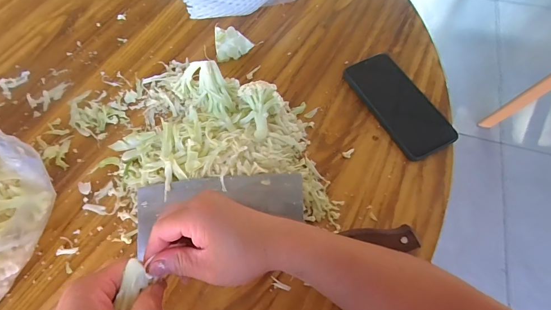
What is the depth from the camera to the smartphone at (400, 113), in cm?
42.9
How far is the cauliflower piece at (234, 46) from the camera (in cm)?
47.6
